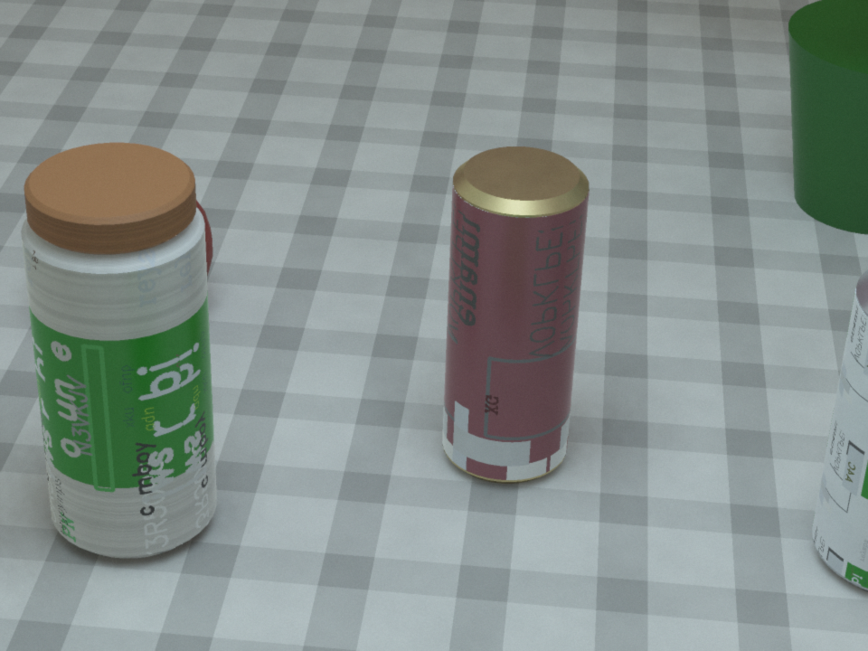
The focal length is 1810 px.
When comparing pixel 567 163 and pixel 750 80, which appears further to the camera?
pixel 750 80

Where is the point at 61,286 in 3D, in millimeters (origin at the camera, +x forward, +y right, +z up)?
(636, -131, 14)

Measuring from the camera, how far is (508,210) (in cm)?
68.1

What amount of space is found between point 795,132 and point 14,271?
0.404m

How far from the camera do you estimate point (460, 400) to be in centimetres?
73.7

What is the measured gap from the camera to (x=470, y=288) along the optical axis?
0.706 m

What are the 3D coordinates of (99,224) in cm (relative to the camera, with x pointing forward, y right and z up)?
(62.2, -11.5, 3.5)

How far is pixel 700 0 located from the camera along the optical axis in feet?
3.943

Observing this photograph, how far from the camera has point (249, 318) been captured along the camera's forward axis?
85.5 centimetres

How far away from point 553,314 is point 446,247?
215 mm

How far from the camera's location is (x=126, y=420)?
2.178 feet

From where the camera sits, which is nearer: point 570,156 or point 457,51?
point 570,156

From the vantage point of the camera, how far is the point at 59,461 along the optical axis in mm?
685

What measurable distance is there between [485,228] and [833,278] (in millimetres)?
280

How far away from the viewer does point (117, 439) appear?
26.31 inches

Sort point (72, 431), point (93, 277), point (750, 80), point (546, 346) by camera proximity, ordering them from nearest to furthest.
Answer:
point (93, 277) → point (72, 431) → point (546, 346) → point (750, 80)

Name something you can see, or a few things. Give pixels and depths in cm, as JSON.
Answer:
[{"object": "can", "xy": [513, 312], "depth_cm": 70.3}]

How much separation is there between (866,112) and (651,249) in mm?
125
